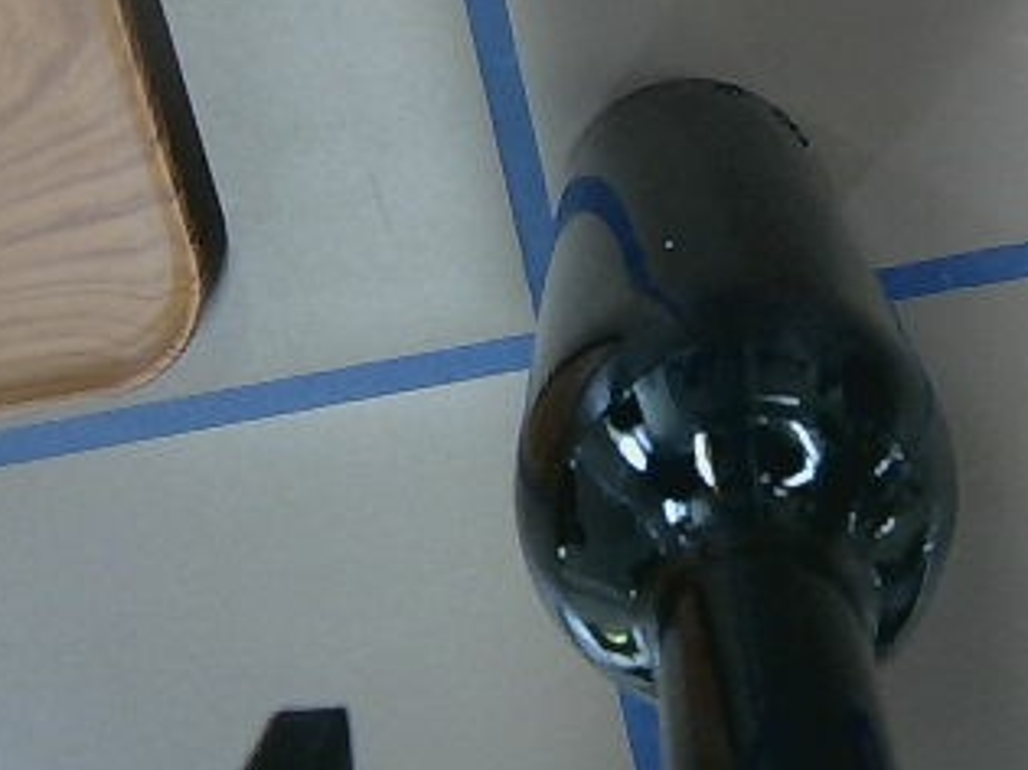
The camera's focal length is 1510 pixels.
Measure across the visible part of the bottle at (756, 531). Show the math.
Real span ~ 6.8 cm
Opposite edges: (520, 531), (951, 531)
Span in the image = 951 - 520 = 431 px
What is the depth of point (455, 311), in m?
0.39
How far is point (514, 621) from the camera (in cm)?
42.5
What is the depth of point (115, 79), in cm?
36.8
